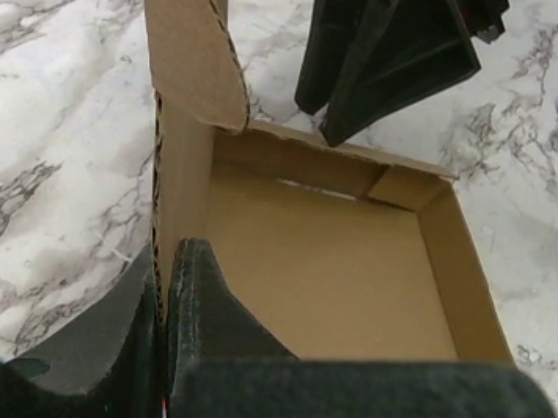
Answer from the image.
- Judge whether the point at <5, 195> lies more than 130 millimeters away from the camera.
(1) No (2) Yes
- 2
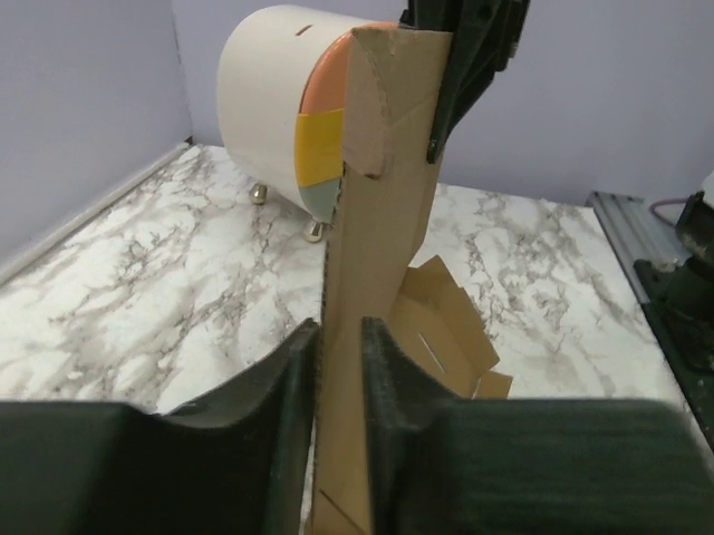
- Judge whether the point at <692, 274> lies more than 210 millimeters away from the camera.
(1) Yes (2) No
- 1
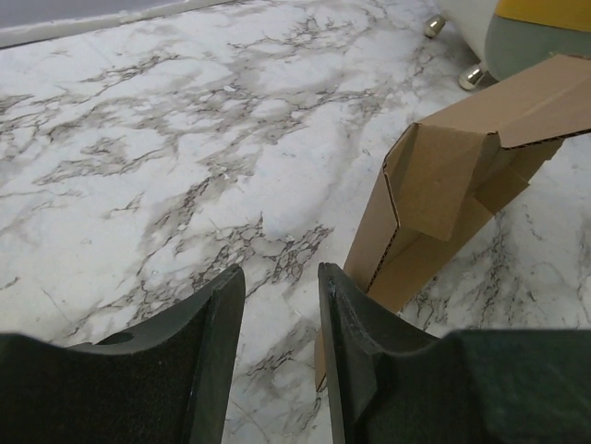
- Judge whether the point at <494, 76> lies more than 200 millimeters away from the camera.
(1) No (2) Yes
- 2
